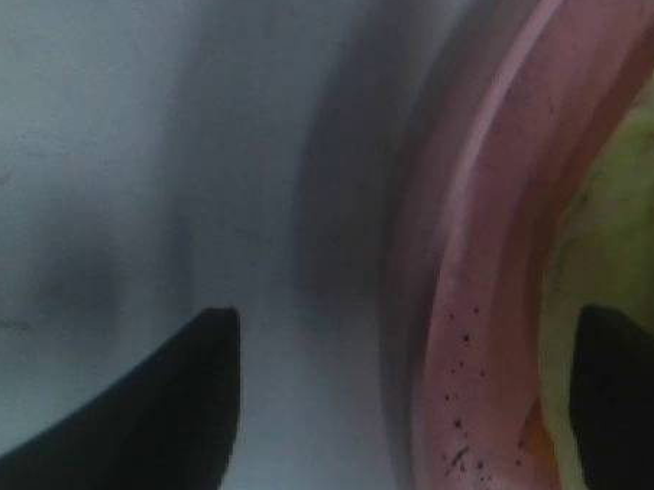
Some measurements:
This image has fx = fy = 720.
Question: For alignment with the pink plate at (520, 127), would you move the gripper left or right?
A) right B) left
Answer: A)

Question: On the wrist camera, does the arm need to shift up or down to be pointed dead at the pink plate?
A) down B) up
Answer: B)

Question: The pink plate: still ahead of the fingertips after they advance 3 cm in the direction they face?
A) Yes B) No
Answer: A)

